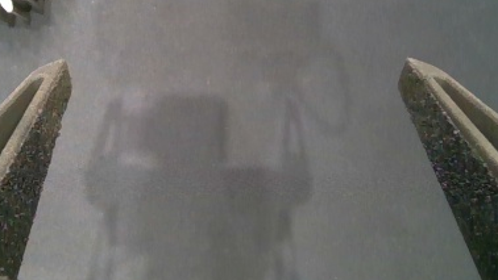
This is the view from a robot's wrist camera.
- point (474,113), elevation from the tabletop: 0.163 meters.
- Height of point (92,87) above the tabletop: 0.000 meters.
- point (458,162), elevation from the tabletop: 0.165 meters.
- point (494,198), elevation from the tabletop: 0.177 meters.
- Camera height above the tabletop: 0.255 meters.
